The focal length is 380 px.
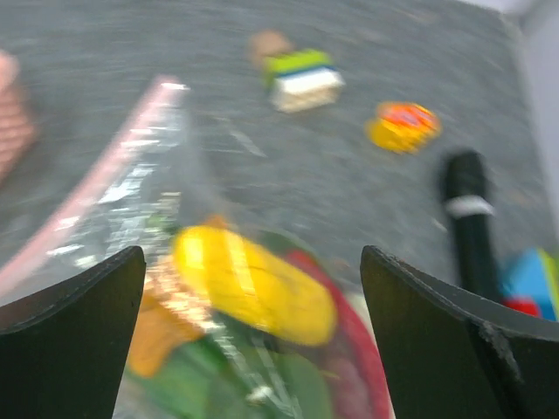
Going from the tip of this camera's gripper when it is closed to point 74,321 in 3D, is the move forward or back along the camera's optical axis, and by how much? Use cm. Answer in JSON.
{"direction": "back", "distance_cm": 6.0}

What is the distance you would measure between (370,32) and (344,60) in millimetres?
73

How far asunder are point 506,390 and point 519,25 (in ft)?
2.30

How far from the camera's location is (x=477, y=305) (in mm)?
91

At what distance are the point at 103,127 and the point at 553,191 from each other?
1.717 ft

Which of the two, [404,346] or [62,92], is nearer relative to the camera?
[404,346]

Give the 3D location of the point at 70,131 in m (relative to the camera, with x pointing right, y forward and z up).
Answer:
(-0.207, 0.359, 0.077)

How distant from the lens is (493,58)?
0.55 m

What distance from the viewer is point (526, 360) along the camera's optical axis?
62 millimetres

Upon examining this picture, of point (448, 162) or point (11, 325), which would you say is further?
point (448, 162)

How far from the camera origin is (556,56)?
21.08 inches

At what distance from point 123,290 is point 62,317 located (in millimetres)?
39

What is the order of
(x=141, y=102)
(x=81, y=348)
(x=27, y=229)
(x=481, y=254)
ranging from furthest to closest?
(x=141, y=102), (x=481, y=254), (x=27, y=229), (x=81, y=348)

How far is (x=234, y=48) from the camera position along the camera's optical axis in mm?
449

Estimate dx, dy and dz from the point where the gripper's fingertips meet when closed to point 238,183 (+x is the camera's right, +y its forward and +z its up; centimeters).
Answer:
(-3.1, 22.9, 4.3)

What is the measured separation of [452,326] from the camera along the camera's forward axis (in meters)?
0.08

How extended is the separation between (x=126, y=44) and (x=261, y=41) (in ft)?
0.50

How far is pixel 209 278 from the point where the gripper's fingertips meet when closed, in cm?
11.8

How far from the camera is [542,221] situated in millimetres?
448

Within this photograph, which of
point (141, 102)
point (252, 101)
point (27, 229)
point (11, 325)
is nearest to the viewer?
point (11, 325)

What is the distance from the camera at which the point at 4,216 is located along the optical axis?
31.4 cm

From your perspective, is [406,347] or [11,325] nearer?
[11,325]

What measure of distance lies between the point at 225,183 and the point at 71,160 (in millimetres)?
149

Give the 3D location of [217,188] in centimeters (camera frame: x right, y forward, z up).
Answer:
(-6.2, 37.0, 2.0)

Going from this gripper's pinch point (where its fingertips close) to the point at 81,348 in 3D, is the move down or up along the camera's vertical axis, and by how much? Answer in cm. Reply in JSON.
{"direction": "down", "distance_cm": 1.8}

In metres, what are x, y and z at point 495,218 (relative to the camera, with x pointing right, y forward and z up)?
(0.240, 0.434, -0.010)

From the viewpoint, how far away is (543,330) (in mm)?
72
